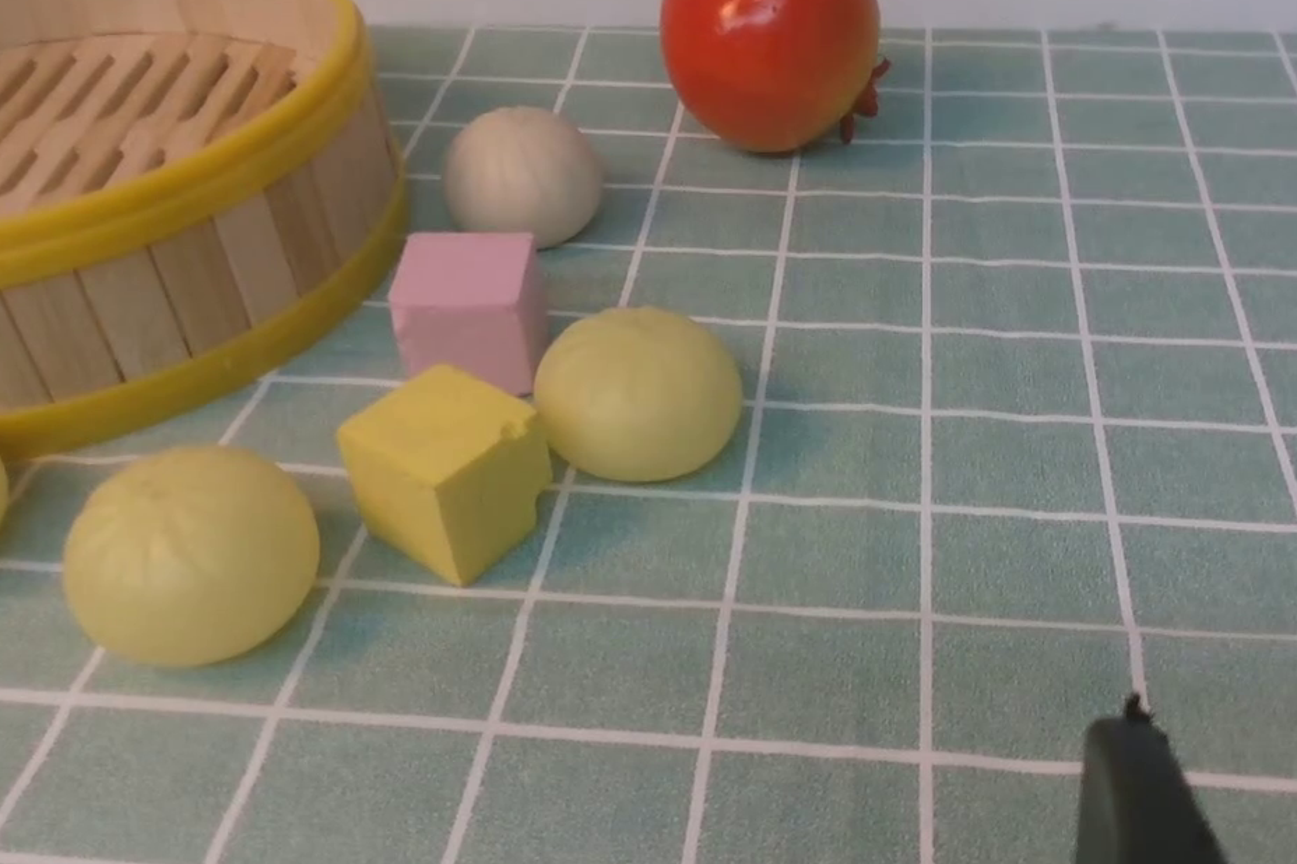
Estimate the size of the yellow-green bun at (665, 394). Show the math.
Real size: about 5.5 cm
Edges: (533, 394), (744, 394)
Apparent size = 744 - 533 = 211 px
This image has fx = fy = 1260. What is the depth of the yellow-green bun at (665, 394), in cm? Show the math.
Distance = focal length * real size / apparent size = 1260 * 5.5 / 211 = 32.8 cm
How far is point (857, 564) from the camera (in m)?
0.317
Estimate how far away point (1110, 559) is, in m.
0.317
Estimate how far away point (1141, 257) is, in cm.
41.7
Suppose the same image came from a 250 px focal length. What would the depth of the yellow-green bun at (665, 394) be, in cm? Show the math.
Distance = focal length * real size / apparent size = 250 * 5.5 / 211 = 6.5 cm
